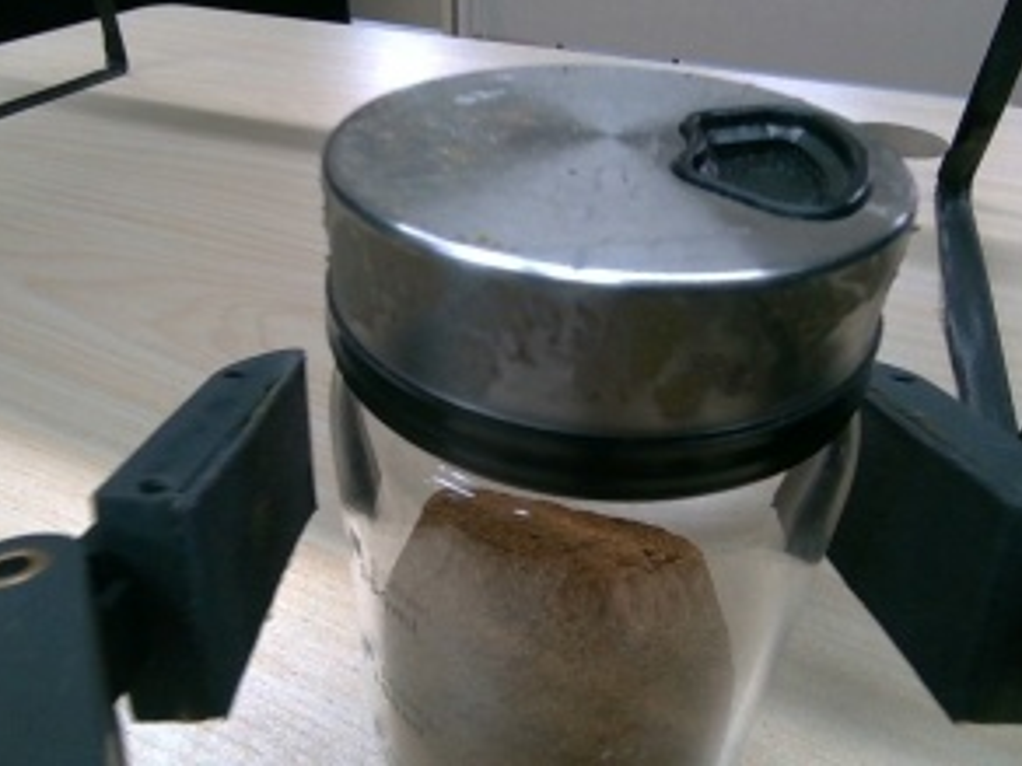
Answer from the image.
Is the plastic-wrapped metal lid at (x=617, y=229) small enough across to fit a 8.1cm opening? yes
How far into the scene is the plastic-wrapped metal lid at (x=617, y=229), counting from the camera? around 5.1cm
